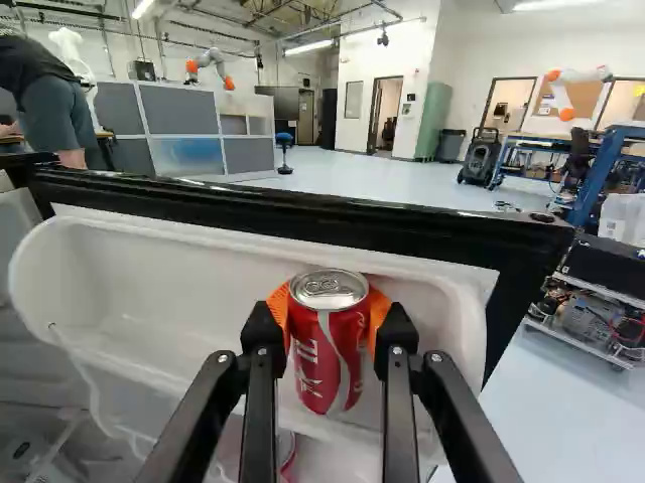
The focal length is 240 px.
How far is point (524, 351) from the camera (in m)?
1.132
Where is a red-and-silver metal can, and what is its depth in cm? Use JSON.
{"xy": [328, 301], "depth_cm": 15.6}
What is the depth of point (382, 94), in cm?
687.9
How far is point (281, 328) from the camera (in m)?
0.137
